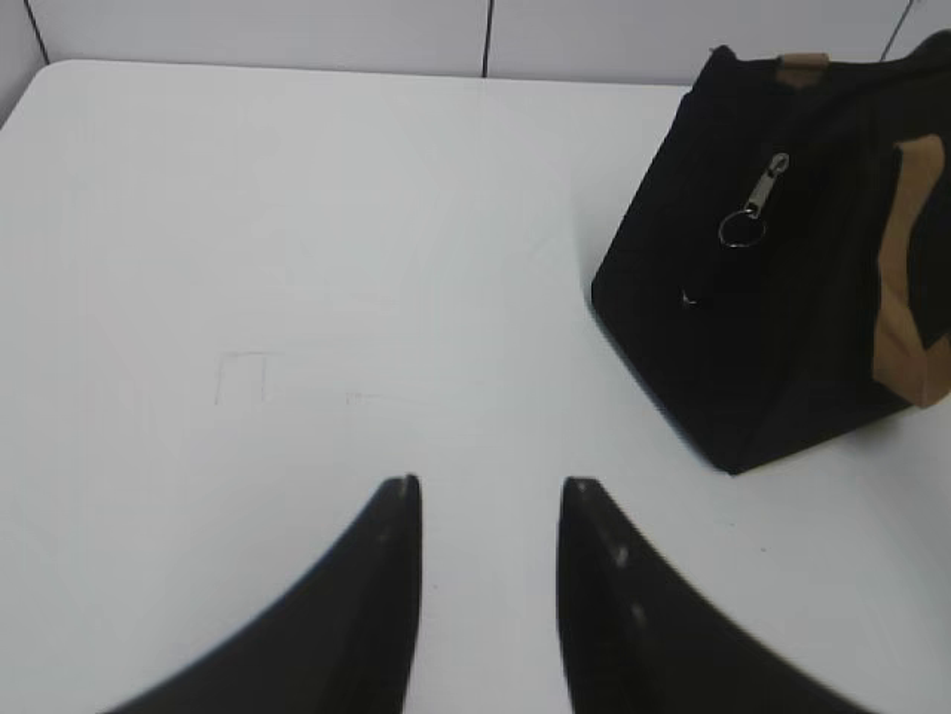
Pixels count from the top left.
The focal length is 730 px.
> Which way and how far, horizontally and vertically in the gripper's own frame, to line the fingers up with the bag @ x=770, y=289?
right by 14.1cm / down by 3.3cm
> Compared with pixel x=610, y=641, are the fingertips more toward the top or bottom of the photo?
top
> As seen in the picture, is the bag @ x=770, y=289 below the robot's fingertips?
no
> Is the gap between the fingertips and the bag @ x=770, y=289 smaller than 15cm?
no
